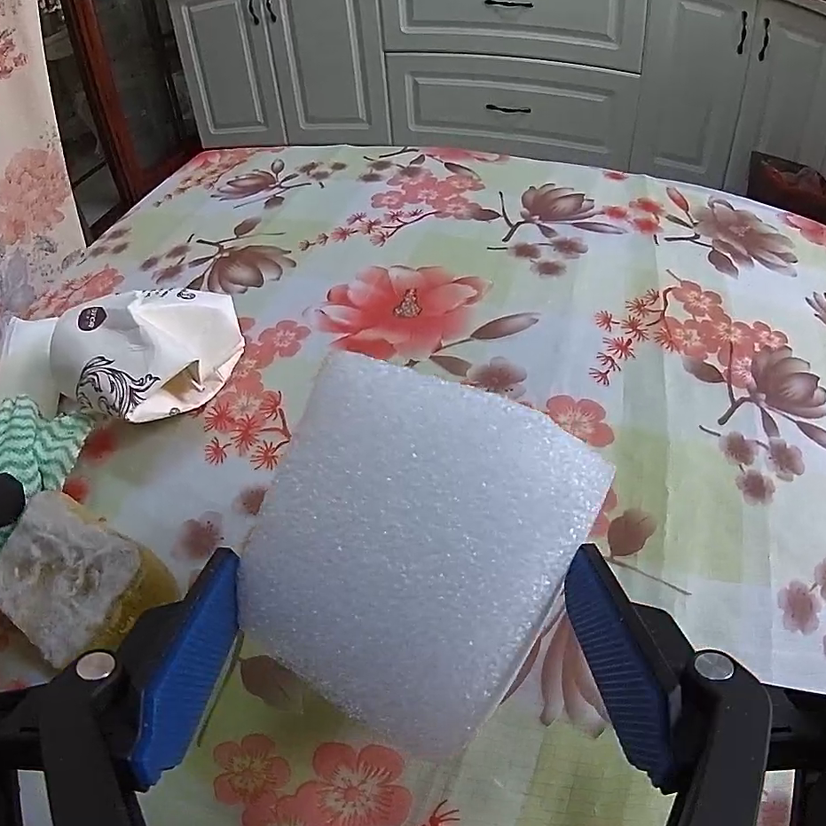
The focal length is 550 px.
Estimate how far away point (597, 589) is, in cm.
9.5
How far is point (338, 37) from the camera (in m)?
1.34
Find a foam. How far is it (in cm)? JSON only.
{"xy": [422, 571], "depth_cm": 10.1}
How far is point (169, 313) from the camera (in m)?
0.21
